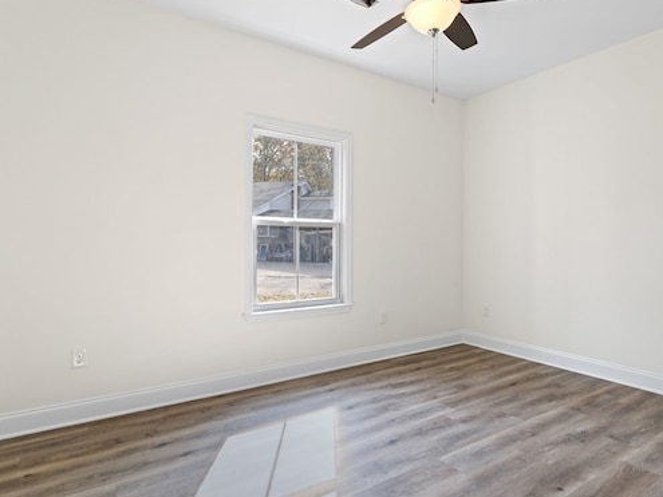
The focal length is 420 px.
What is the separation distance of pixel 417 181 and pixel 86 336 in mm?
3303

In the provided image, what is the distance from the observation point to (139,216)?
3.08 meters

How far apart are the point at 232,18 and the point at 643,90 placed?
3.36 m

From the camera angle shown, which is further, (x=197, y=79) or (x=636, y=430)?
(x=197, y=79)

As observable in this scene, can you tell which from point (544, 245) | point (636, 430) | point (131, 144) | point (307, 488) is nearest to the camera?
point (307, 488)

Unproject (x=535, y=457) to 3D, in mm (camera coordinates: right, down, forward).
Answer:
(1141, 1167, 2254)

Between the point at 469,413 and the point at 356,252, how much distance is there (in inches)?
71.7

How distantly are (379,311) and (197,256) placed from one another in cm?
190

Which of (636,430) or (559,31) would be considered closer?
(636,430)

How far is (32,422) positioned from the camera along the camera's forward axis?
2764mm

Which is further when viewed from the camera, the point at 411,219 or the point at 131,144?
the point at 411,219

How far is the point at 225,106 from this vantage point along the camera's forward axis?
3.40 meters

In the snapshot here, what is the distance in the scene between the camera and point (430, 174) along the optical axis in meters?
4.62

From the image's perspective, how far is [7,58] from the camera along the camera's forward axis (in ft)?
8.83

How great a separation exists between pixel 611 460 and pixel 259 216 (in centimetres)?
301

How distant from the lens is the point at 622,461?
2178 mm

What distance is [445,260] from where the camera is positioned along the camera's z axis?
15.6ft

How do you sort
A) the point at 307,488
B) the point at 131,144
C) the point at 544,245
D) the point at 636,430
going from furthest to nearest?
the point at 544,245 → the point at 131,144 → the point at 636,430 → the point at 307,488

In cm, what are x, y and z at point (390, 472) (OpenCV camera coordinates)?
(31, 116, 216)

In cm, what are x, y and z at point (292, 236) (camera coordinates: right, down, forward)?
(-34, -11, 387)

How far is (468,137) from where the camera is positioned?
4.84 m

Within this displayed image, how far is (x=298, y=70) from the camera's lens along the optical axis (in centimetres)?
373

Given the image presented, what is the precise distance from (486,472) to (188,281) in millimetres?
2390
